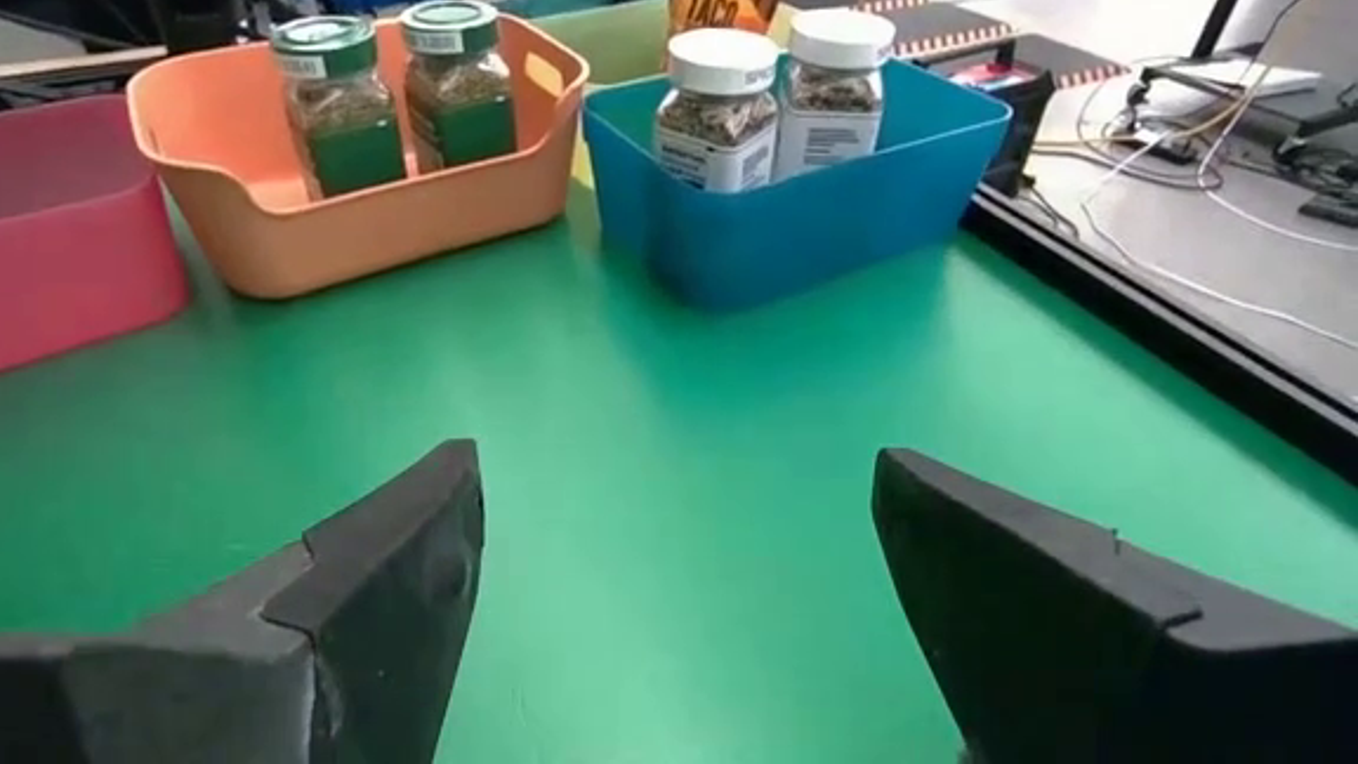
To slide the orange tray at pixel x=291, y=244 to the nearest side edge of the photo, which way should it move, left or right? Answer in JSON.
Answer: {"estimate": "left"}
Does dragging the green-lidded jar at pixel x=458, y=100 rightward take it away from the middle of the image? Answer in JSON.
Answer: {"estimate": "no"}
